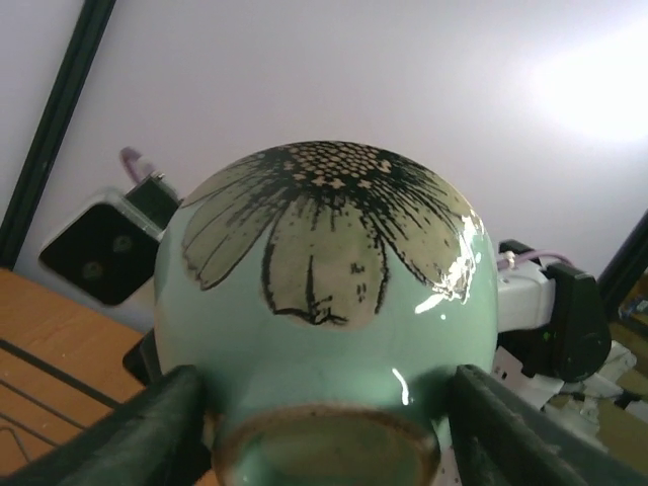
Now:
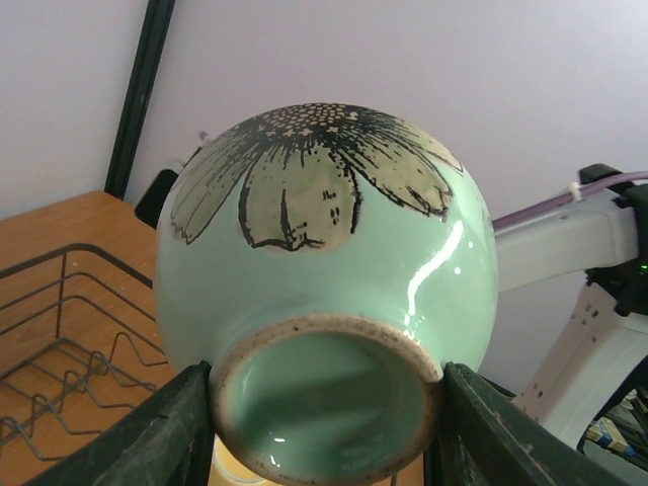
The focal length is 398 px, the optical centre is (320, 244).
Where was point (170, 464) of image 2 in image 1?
on the gripper
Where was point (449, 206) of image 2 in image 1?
moved
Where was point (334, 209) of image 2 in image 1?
moved
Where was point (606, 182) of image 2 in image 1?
moved
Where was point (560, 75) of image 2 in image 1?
[442, 161]
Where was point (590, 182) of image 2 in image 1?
moved
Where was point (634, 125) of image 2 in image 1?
[501, 203]
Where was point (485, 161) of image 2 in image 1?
hidden
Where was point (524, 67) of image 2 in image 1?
[414, 153]
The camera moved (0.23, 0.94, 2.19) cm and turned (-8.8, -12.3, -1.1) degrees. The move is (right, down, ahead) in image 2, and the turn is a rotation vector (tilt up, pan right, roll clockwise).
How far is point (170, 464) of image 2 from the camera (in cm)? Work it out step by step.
Match in image 1: it moves with the camera, so can't triangulate
Depth by eye ~ 7.0 cm
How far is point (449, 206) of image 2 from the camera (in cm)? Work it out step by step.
Match in image 1: it moved, so can't triangulate
Depth by eye ~ 9.9 cm
